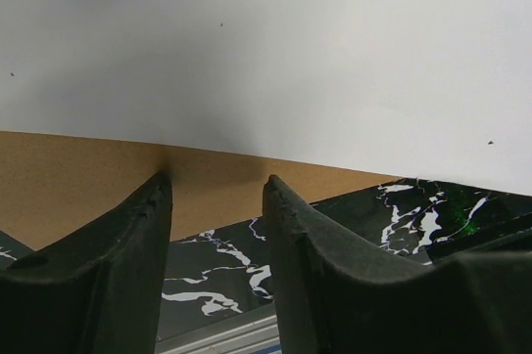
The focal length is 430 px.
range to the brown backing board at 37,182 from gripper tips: 6.1 centimeters
